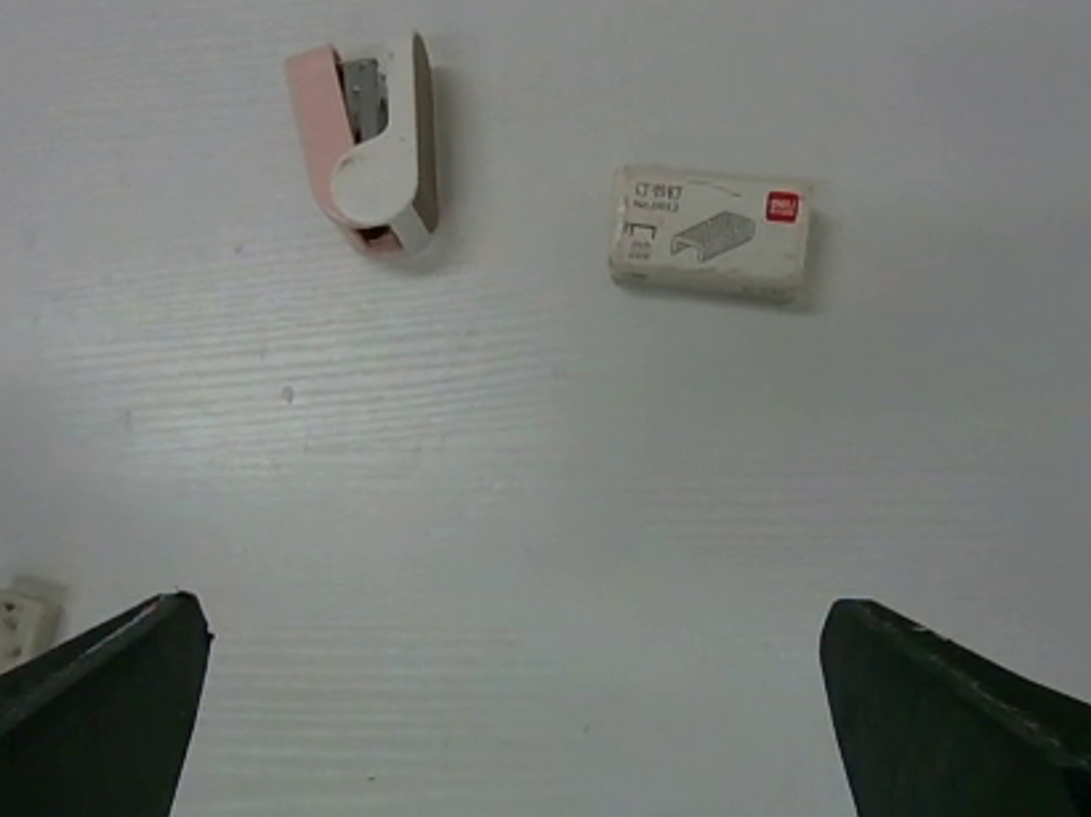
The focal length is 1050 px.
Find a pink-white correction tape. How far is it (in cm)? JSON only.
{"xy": [360, 105], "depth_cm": 30.5}
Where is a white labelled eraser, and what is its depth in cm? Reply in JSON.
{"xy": [709, 232], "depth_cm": 28.9}
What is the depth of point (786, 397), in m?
0.294
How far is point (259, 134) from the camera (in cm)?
33.1
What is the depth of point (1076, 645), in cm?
27.2
